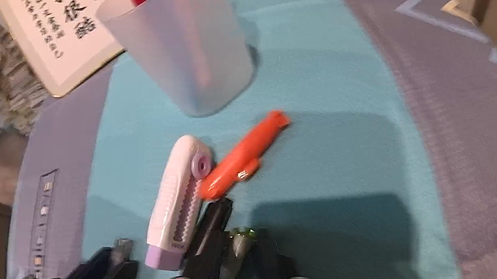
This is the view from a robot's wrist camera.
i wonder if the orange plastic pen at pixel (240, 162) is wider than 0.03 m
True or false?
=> false
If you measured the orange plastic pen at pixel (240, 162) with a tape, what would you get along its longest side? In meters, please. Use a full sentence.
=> In the real world, the longest dimension of the orange plastic pen at pixel (240, 162) is about 0.070 m.
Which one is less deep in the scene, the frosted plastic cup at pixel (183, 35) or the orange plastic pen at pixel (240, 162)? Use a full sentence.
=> Between the frosted plastic cup at pixel (183, 35) and the orange plastic pen at pixel (240, 162), the one closer to the camera is the frosted plastic cup.
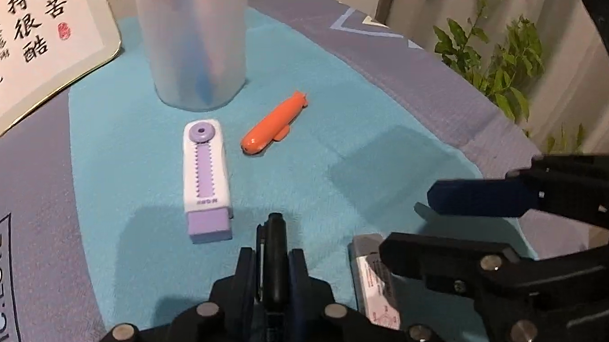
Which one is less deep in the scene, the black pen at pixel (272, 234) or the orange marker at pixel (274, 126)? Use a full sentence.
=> Between the black pen at pixel (272, 234) and the orange marker at pixel (274, 126), the one closer to the camera is the black pen.
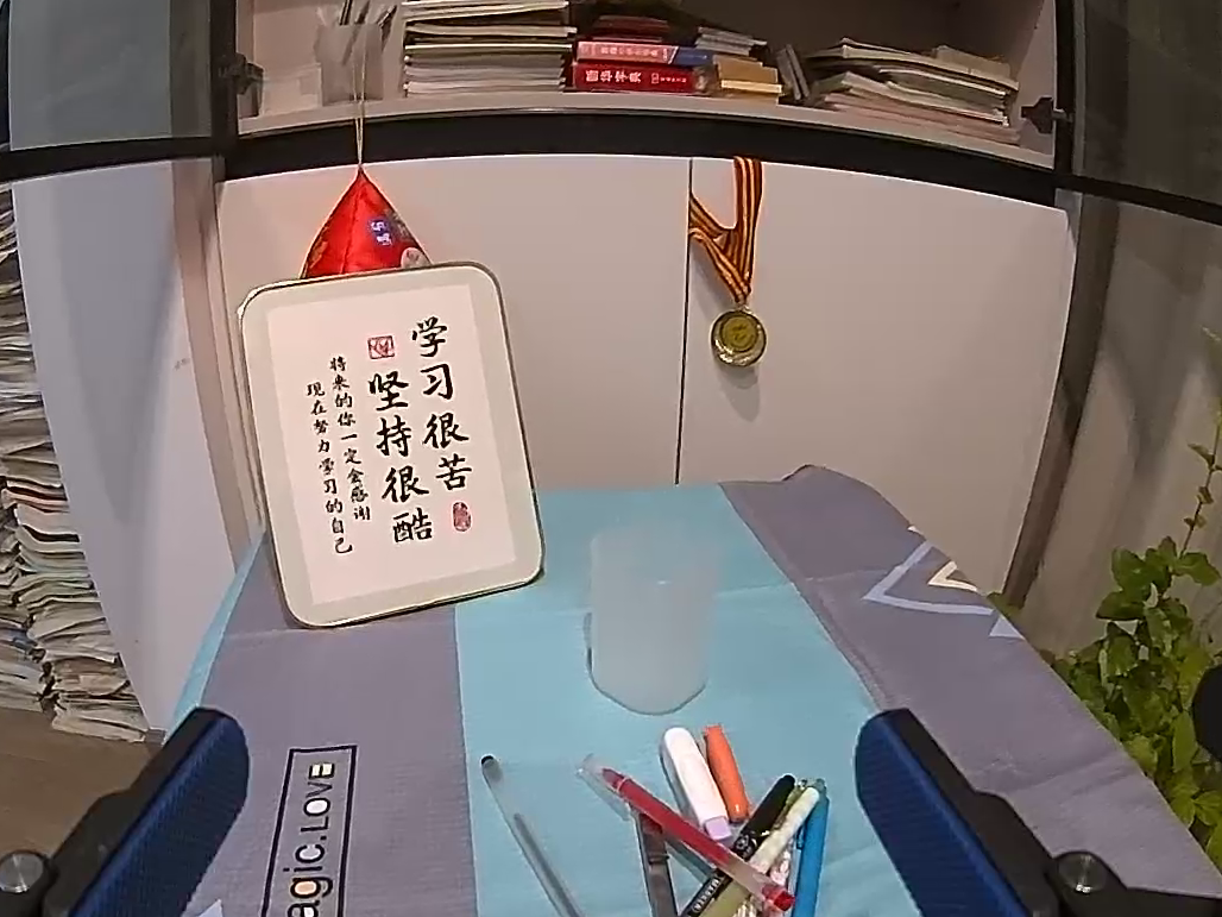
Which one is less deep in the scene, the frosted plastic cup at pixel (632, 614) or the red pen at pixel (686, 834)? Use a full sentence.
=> Between the frosted plastic cup at pixel (632, 614) and the red pen at pixel (686, 834), the one closer to the camera is the red pen.
